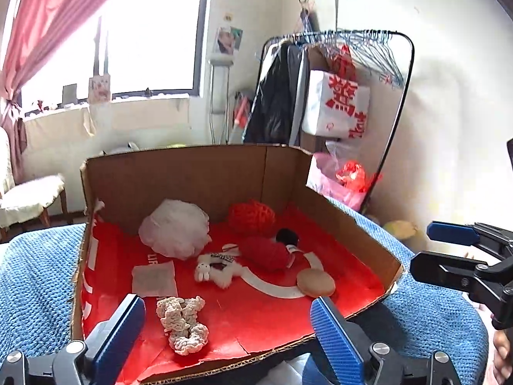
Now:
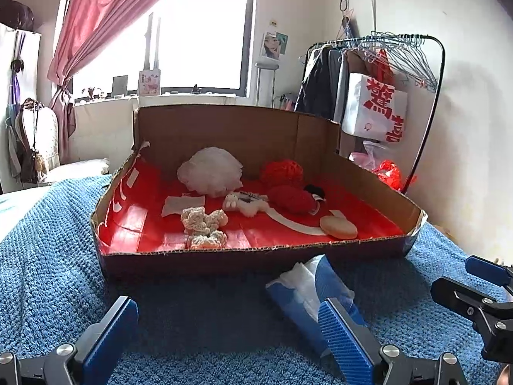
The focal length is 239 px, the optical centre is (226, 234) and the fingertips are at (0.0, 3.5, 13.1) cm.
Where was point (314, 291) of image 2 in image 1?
out of view
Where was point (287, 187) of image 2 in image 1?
[259, 238]
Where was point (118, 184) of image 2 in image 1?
[82, 276]
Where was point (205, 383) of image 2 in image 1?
out of view
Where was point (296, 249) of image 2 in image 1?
[281, 352]
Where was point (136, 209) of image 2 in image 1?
[105, 299]
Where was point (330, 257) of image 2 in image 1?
[315, 352]
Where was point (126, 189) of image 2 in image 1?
[89, 275]
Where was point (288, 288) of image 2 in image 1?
out of view
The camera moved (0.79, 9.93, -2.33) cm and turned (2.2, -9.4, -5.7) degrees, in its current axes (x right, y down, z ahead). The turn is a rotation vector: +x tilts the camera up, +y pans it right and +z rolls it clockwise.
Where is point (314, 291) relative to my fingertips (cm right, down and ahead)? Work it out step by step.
Same point in image 1: out of view, so can't triangulate
Estimated depth ≈ 16.6 cm
Right of the camera ≈ 6.6 cm
Down from the camera ≈ 4.3 cm
Offset = (right, down, depth) - fingertips = (6.6, 4.3, 16.6) - (0.0, 3.5, 13.1) = (6.6, 0.8, 3.5) cm
Between the fingers? no
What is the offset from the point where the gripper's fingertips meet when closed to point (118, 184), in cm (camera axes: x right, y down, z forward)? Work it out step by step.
Same point in image 1: (82, 276)
Lens distortion: too large to triangulate
Estimated depth ≈ 24.0 cm
Right of the camera ≈ -11.9 cm
Down from the camera ≈ -5.5 cm
Offset = (right, down, depth) - fingertips = (-11.9, -5.5, 24.0) - (0.0, 3.5, 13.1) = (-11.9, -9.0, 10.9) cm
Between the fingers? no
